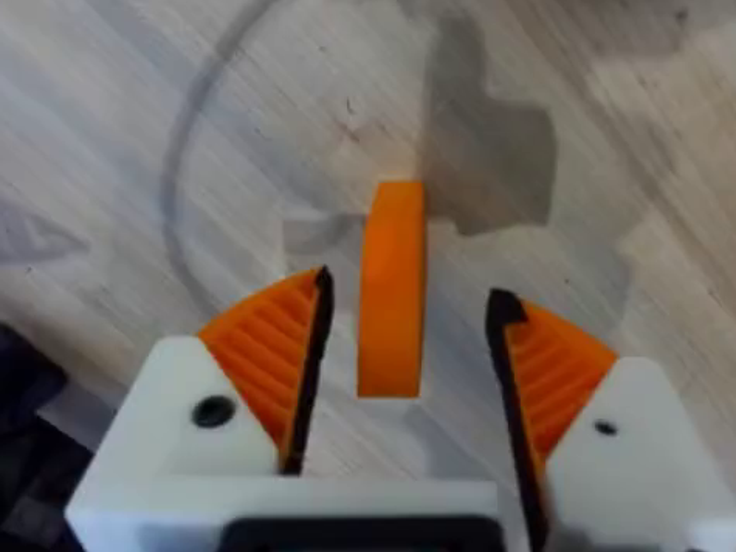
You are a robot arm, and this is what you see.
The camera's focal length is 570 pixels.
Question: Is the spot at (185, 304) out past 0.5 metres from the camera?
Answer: nope

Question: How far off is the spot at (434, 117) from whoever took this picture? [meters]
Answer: 0.218

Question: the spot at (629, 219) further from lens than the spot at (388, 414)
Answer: nope

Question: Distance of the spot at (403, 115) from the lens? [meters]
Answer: 0.219

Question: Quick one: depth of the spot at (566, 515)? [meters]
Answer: 0.122

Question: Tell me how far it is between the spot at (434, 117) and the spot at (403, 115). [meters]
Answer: 0.012

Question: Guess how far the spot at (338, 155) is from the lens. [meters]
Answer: 0.230

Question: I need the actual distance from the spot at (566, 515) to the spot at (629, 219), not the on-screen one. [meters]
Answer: 0.145

